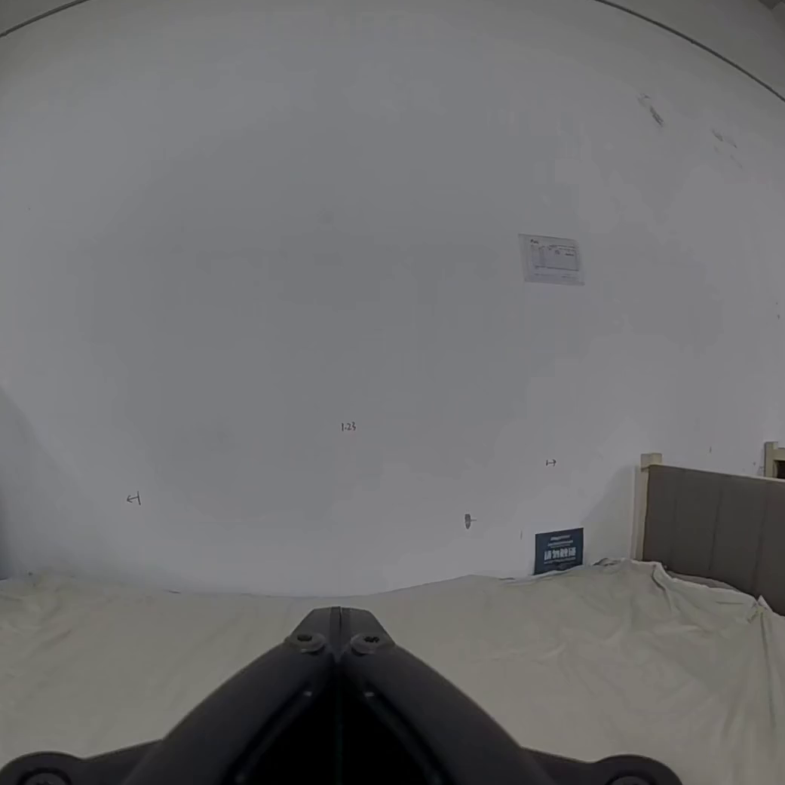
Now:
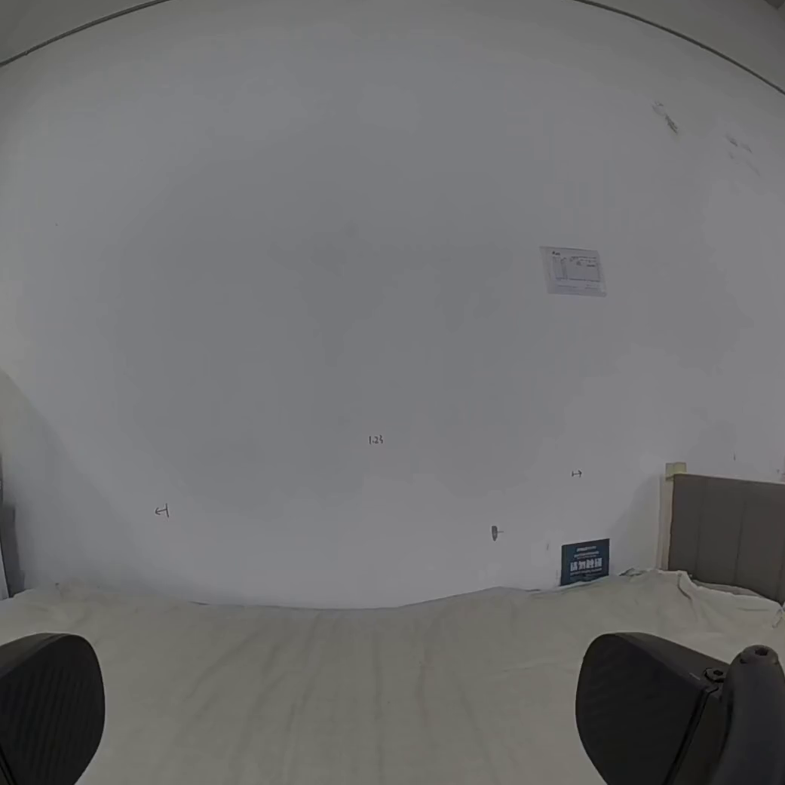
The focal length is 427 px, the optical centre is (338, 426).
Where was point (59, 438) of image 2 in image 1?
[32, 426]
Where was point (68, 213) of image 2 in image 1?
[42, 197]
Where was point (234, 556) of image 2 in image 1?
[207, 544]
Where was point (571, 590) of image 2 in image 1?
[544, 580]
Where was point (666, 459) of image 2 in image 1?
[642, 450]
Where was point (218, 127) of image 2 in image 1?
[195, 110]
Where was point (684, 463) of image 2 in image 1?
[659, 454]
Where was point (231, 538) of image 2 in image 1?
[204, 525]
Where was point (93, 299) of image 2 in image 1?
[65, 284]
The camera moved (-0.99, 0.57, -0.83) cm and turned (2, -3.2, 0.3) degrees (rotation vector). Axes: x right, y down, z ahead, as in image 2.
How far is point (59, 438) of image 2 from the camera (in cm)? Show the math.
Match in image 1: (32, 426)
Lens distortion: too large to triangulate
Depth by eye ≈ 123.6 cm
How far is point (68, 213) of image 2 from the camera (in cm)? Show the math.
Match in image 1: (42, 197)
Lens distortion: too large to triangulate
Depth by eye ≈ 126.4 cm
